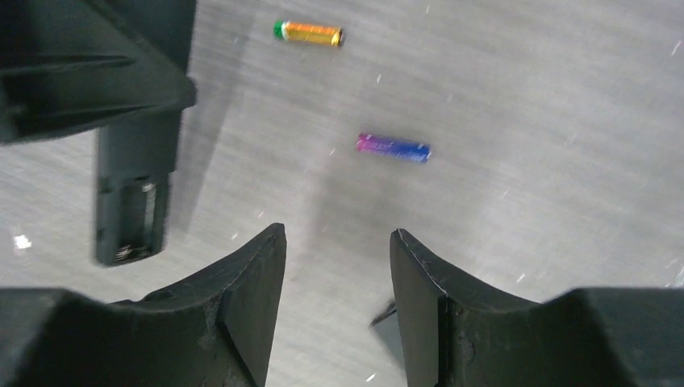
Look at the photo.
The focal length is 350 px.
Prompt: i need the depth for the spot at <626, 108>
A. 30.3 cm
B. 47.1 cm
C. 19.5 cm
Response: C

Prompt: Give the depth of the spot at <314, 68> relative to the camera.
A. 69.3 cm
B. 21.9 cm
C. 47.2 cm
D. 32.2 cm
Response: B

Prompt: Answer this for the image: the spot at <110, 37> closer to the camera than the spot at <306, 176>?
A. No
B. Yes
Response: B

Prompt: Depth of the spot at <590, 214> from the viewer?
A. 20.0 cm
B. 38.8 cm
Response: A

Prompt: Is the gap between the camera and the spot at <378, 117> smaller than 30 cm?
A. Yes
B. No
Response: A

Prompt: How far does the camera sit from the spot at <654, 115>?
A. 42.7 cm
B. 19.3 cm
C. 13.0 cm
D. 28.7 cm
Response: B

